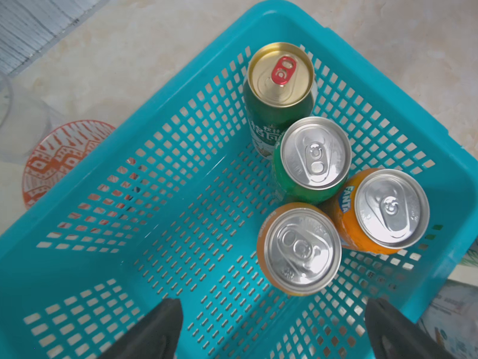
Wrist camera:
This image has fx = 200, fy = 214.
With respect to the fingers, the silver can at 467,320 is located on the right.
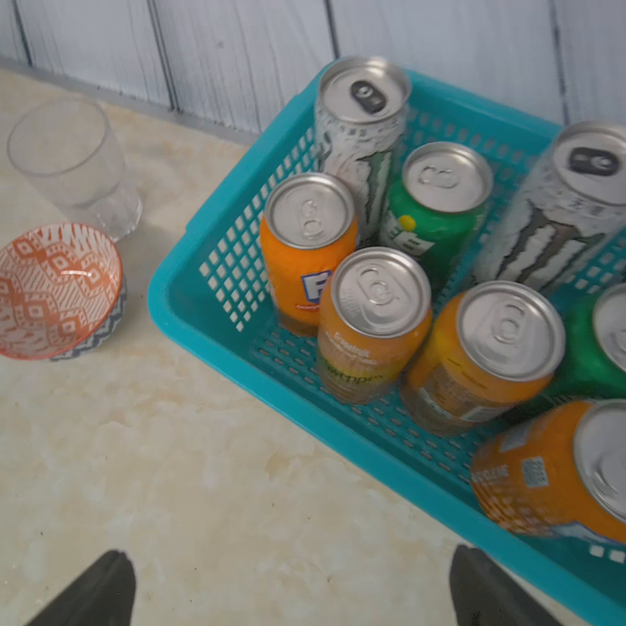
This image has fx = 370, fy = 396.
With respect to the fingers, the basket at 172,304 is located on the left.
